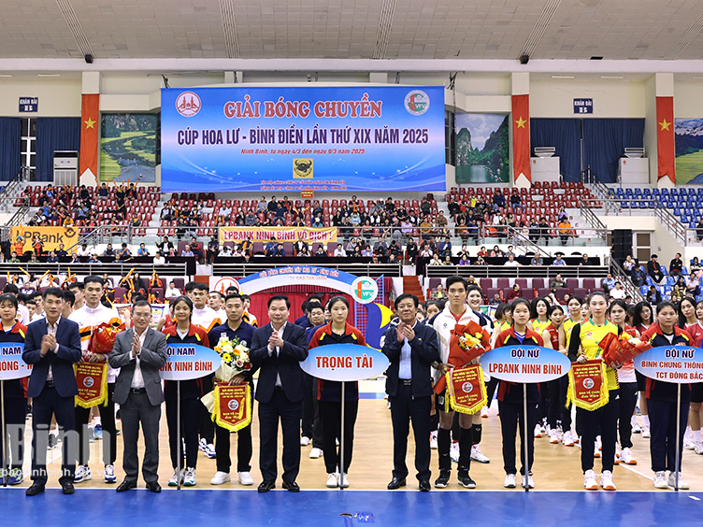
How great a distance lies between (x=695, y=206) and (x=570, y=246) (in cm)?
882

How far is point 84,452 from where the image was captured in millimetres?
6461

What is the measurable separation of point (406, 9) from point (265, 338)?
2153 centimetres

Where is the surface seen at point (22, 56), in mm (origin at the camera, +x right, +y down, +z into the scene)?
(-13852, -8740, 28811)

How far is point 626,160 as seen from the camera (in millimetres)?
32058

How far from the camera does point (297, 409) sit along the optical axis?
6.24 m

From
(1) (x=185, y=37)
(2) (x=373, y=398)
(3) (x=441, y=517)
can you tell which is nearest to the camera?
(3) (x=441, y=517)

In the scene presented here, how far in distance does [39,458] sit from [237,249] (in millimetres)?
15714

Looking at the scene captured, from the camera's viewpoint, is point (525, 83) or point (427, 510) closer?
point (427, 510)

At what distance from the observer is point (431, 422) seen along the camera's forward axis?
26.0 ft

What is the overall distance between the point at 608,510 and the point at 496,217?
2088cm

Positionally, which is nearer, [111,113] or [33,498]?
[33,498]

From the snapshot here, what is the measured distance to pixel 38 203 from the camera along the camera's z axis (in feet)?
89.1

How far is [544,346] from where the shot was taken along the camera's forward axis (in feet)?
21.3

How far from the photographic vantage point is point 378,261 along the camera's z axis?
2135 cm

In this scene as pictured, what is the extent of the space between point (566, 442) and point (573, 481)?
176 cm

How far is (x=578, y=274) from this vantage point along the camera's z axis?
21349 millimetres

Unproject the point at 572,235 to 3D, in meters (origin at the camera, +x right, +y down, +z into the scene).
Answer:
(7.26, -0.91, 23.75)

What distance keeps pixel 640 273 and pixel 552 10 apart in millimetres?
10089

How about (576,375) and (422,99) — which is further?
(422,99)

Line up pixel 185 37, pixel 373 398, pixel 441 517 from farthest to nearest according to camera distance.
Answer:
1. pixel 185 37
2. pixel 373 398
3. pixel 441 517

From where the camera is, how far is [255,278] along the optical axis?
18.1 m

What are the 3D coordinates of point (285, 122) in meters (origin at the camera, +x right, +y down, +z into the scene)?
(-2.70, -5.74, 28.57)
